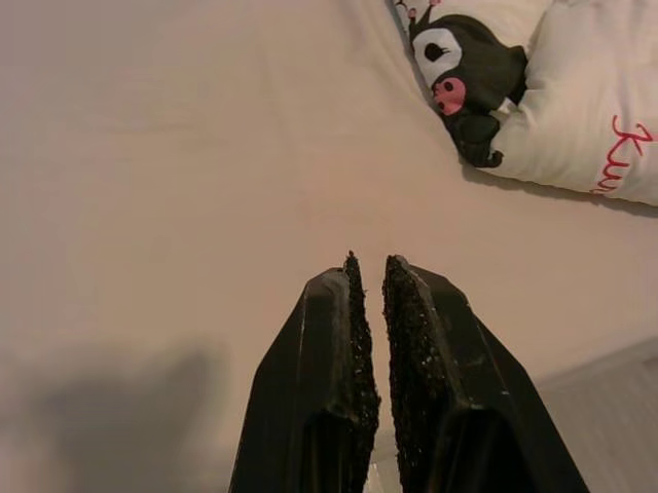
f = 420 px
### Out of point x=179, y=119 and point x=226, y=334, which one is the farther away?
point x=179, y=119

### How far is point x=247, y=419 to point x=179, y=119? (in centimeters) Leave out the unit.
35.6

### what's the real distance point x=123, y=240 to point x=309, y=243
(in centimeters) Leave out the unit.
14.3

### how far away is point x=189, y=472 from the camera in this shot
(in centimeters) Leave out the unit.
26.7

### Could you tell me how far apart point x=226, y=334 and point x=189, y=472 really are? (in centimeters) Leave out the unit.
9.1

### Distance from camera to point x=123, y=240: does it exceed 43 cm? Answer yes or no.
no

